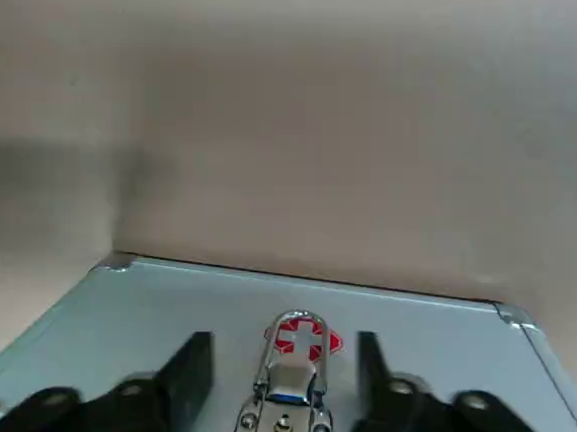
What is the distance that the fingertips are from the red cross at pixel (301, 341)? 1.3 centimetres away.
